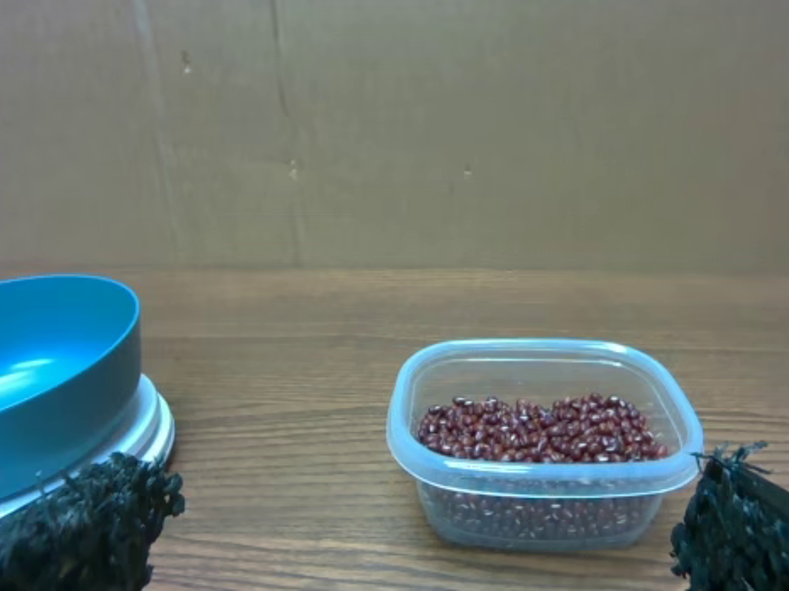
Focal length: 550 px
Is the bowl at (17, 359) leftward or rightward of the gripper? Should be left.
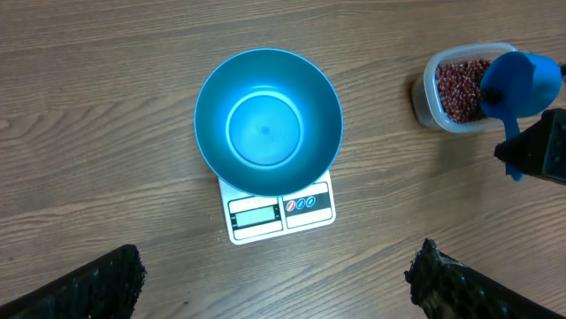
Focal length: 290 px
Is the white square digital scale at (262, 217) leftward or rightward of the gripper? Should be left.
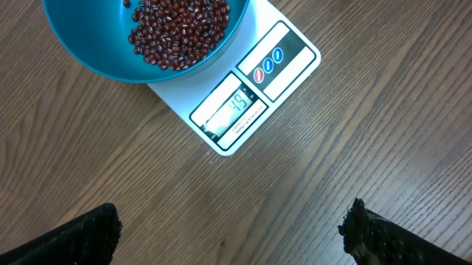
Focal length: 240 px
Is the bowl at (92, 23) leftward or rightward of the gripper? Should be left.
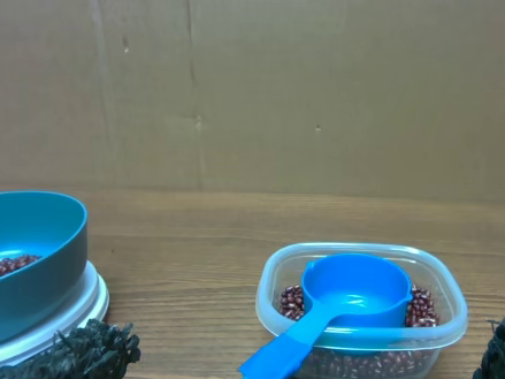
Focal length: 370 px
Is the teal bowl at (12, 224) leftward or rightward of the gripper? Should be left.
